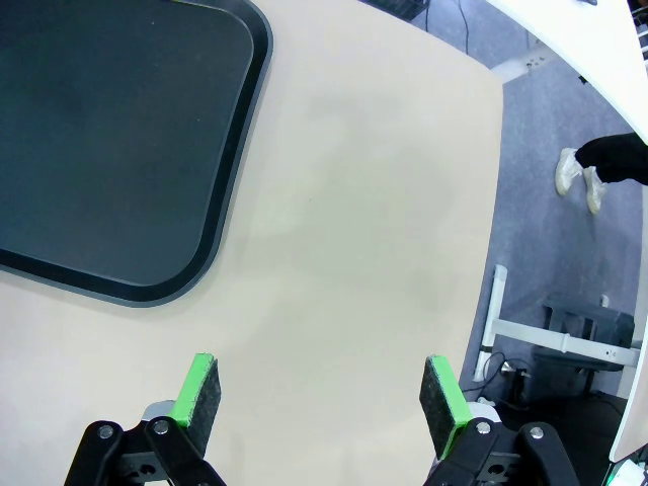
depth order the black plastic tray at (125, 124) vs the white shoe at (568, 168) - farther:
the white shoe
